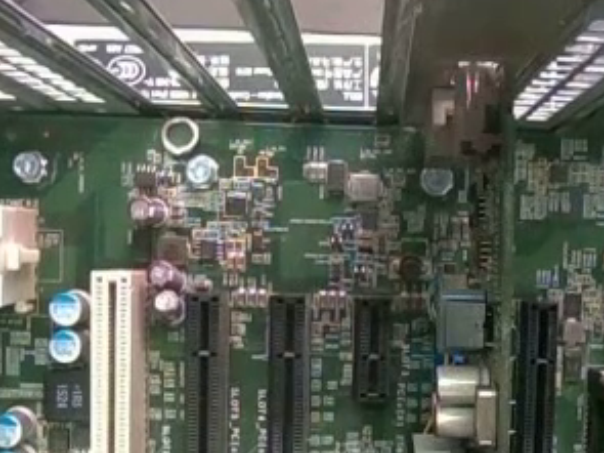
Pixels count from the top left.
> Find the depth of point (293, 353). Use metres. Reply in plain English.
Relative to the camera, point (293, 353) sits at a depth of 0.199 m.
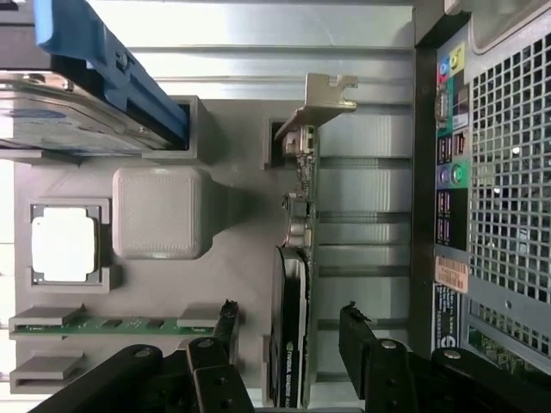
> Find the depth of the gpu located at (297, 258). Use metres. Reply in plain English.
Relative to the camera, the gpu located at (297, 258) sits at a depth of 0.172 m.
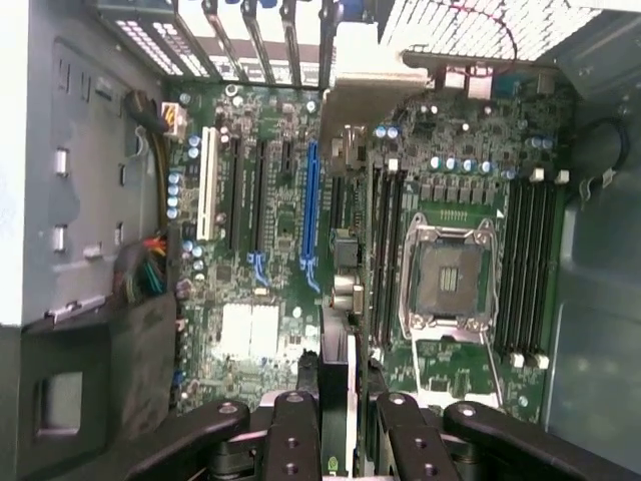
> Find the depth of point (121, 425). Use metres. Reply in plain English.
Relative to the camera, point (121, 425) sits at a depth of 0.226 m.
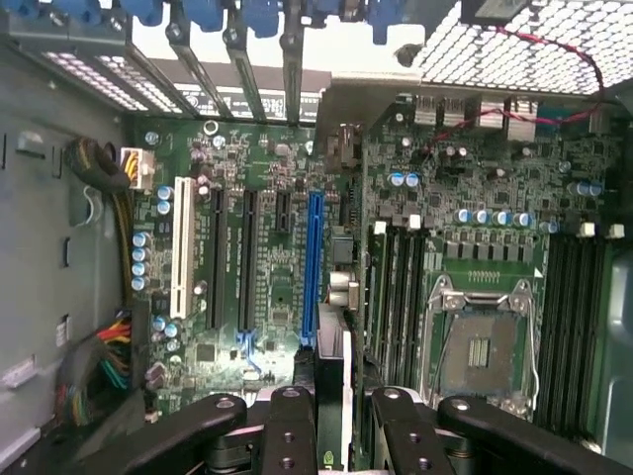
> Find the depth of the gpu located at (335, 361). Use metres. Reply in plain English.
Relative to the camera, the gpu located at (335, 361) sits at a depth of 0.123 m.
